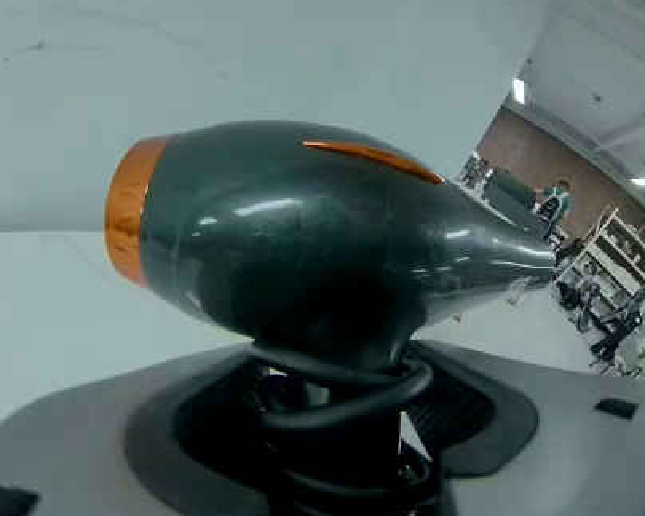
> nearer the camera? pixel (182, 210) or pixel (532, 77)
pixel (182, 210)
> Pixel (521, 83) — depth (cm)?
242.6
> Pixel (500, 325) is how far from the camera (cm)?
214.1
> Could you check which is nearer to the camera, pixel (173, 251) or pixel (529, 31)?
pixel (173, 251)
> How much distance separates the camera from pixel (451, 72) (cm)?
46.2
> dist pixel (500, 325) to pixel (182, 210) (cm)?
290.6
